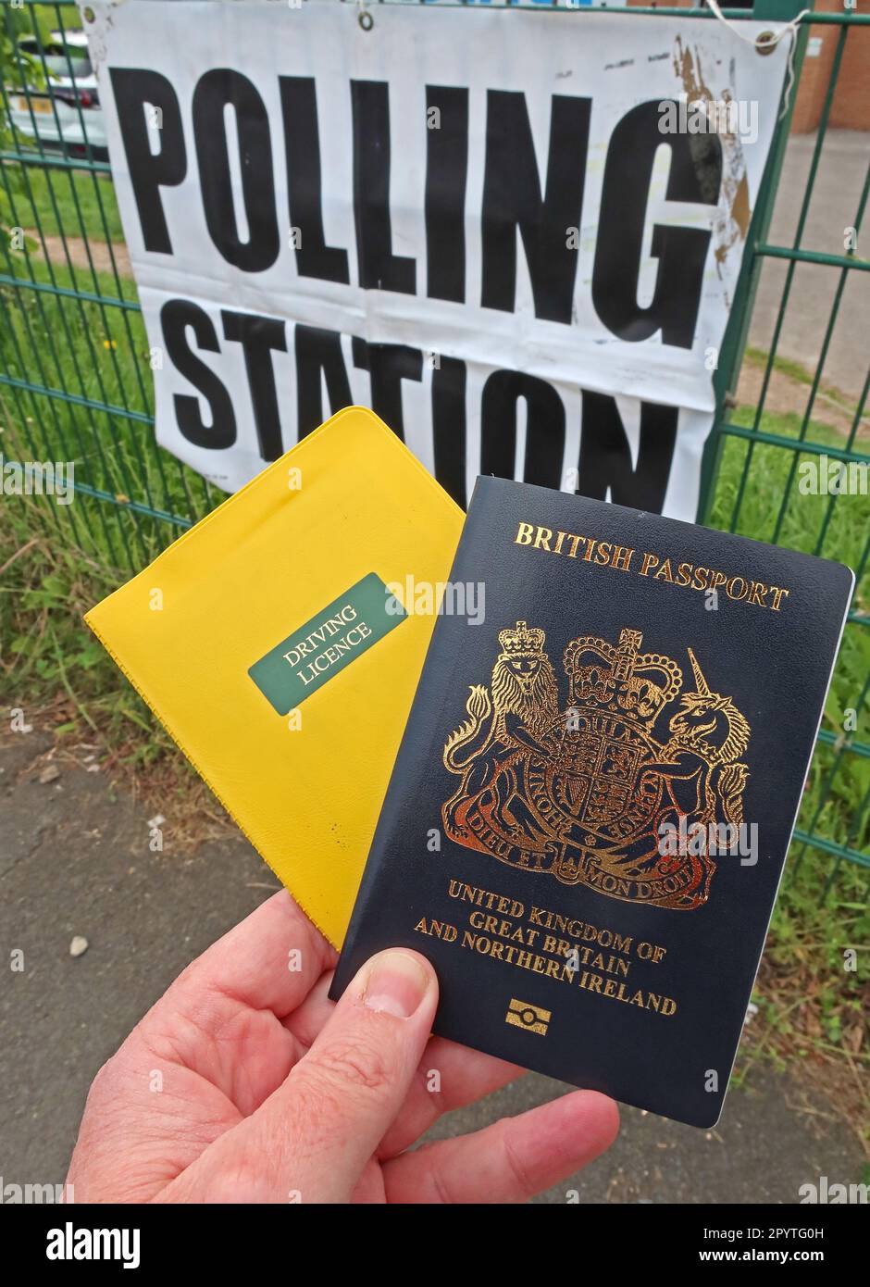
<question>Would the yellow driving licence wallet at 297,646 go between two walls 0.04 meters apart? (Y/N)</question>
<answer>N.</answer>
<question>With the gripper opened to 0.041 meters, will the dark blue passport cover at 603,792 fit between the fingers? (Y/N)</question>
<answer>N.</answer>
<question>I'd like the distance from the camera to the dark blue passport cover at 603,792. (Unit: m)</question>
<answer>Approx. 0.248 meters.</answer>
